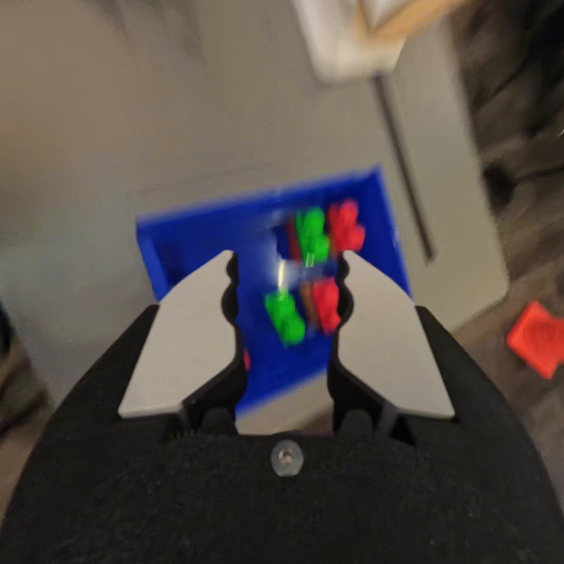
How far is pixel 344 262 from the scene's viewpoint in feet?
0.384

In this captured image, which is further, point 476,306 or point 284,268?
point 476,306

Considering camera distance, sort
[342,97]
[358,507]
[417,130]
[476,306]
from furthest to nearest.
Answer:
[476,306]
[417,130]
[342,97]
[358,507]

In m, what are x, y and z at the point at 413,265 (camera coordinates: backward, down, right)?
(-0.467, -0.030, 0.236)

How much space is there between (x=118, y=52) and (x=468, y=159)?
0.585 meters

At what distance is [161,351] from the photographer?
7.6 cm

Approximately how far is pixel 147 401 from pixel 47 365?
36.2 centimetres

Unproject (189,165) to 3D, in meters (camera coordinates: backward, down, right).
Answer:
(-0.359, -0.158, -0.124)

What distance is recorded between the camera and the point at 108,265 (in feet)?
1.113

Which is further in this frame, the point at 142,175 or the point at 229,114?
the point at 229,114

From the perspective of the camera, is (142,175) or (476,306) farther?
(476,306)

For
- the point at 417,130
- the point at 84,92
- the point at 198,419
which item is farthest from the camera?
the point at 417,130

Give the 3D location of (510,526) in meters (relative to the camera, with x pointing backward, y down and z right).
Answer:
(-0.044, 0.040, 0.038)

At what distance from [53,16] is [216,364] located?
1.561 ft

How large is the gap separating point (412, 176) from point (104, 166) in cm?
47.0

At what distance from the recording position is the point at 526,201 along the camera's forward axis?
152.4cm

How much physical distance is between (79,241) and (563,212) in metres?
2.448

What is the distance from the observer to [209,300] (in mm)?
94

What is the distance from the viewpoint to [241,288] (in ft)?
1.262

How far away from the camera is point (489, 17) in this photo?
4.525 feet

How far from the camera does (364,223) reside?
1.224ft

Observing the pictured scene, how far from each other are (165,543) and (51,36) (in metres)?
0.490

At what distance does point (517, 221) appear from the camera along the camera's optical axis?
151.2cm
